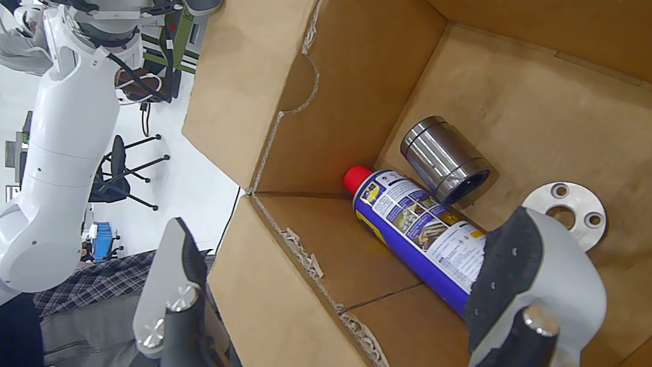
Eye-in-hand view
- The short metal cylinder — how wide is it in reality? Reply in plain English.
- The short metal cylinder has a width of 5.2 centimeters.
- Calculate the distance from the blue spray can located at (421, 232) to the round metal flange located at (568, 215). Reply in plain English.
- The distance separating the blue spray can and the round metal flange is roughly 11.3 centimeters.
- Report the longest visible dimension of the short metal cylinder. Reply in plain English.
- Judging from the image, the short metal cylinder is about 9.4 centimeters long.
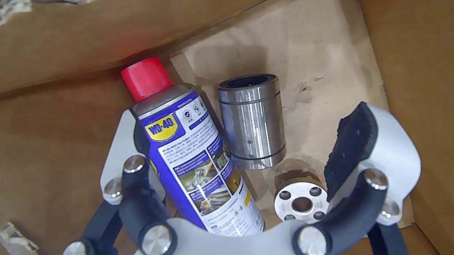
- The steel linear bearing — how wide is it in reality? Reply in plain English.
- The steel linear bearing has a width of 4.8 centimeters.
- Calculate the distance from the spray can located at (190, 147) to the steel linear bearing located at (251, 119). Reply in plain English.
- The distance separating the spray can and the steel linear bearing is roughly 5.0 centimeters.
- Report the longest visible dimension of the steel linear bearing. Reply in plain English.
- Judging from the image, the steel linear bearing is about 8.0 centimeters long.
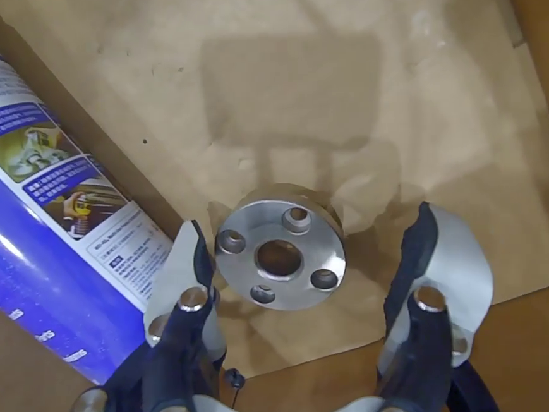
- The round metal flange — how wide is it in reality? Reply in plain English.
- The round metal flange has a width of 4.8 centimeters.
